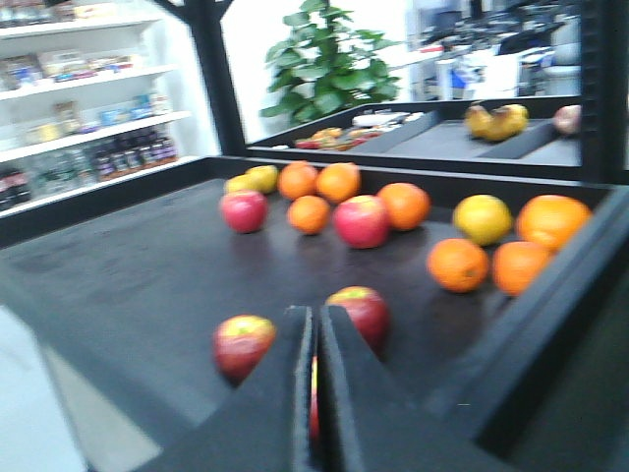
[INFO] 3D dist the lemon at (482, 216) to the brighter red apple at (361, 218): 8 inches
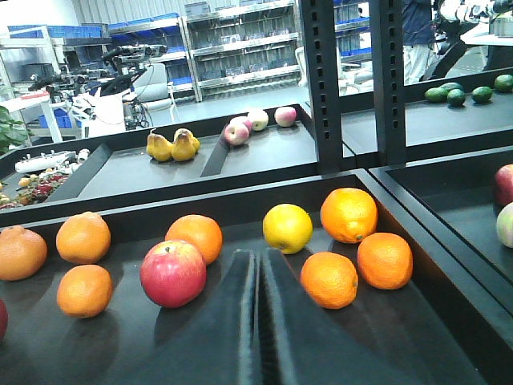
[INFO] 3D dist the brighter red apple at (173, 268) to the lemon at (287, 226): 8 inches
